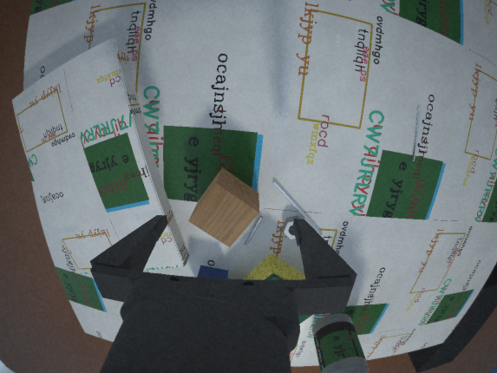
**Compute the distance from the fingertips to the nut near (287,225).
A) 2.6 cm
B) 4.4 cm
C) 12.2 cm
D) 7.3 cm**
D)

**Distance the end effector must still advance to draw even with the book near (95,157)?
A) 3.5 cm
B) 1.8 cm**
A)

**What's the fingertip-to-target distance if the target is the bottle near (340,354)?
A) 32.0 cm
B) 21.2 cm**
B)

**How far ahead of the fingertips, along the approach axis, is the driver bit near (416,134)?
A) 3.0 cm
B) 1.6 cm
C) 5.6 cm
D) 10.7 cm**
C)

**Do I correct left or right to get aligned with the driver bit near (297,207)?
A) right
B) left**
A)

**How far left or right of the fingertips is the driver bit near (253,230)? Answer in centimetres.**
Right: 1.7 cm

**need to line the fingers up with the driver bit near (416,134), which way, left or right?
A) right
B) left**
A)

